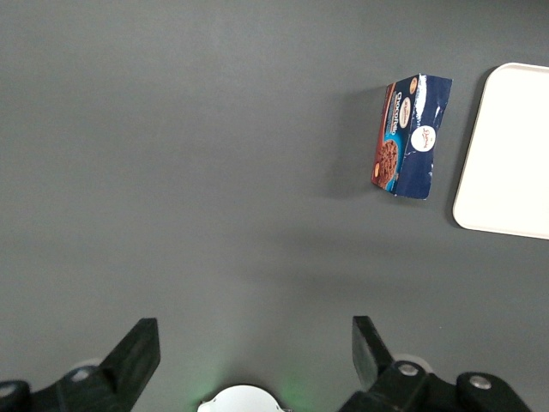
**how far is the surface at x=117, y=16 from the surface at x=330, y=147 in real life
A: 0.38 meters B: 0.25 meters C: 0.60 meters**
A

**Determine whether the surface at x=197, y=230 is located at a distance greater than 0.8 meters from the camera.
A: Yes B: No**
B

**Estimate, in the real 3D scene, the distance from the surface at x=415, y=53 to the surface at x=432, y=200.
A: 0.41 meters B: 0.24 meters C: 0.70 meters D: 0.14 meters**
B

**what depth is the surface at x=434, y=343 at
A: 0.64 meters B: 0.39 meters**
A

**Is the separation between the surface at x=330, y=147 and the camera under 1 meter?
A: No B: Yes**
B

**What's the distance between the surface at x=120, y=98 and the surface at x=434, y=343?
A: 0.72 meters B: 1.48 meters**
A

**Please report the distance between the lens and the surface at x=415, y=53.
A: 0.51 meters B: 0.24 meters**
A

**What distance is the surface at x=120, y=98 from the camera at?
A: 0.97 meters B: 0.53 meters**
B

